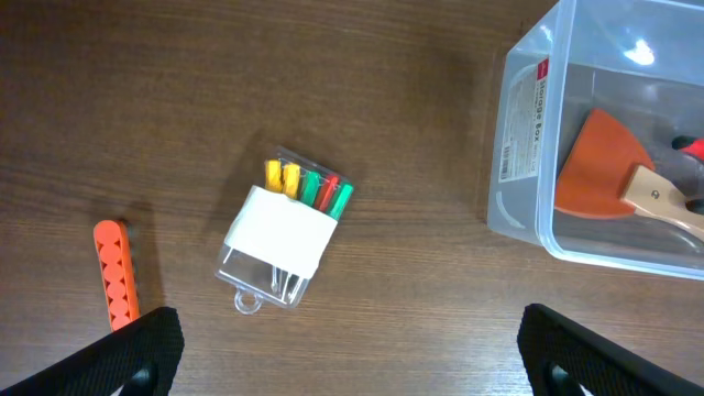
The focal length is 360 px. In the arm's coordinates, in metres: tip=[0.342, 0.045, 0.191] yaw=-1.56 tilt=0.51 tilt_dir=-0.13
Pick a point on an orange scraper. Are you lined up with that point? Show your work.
Orange scraper: at (612, 187)
Going straight down, the gripper lands at: (332, 252)
Gap right in the image ~ 0.244 m
Gap up in the image ~ 0.056 m
Image right, in the arm's axes = (cos(yaw), sin(yaw)) = (cos(-1.56), sin(-1.56)) = (0.011, -1.000)
Image up, in the arm's axes = (-sin(yaw), cos(yaw)) = (1.000, 0.011)
Move = gap right * image right + gap up * image up = 0.244 * (0.011, -1.000) + 0.056 * (1.000, 0.011) = (0.059, -0.243) m
Target = tip + move = (0.342, 0.045) + (0.059, -0.243) = (0.401, -0.198) m
Distance to move = sqrt(0.059**2 + (-0.243)**2) = 0.250 m
Lined up (within 0.02 m)? 0.250 >= 0.02, so no
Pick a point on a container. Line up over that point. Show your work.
Container: at (609, 54)
Going straight down, the gripper lands at: (332, 252)
Gap right in the image ~ 0.233 m
Gap up in the image ~ 0.168 m
Image right, in the arm's axes = (cos(yaw), sin(yaw)) = (cos(-1.56), sin(-1.56)) = (0.011, -1.000)
Image up, in the arm's axes = (-sin(yaw), cos(yaw)) = (1.000, 0.011)
Move = gap right * image right + gap up * image up = 0.233 * (0.011, -1.000) + 0.168 * (1.000, 0.011) = (0.171, -0.231) m
Target = tip + move = (0.342, 0.045) + (0.171, -0.231) = (0.513, -0.186) m
Distance to move = sqrt(0.171**2 + (-0.231)**2) = 0.287 m
Lined up to begin with (within 0.02 m)? 0.287 >= 0.02, so no
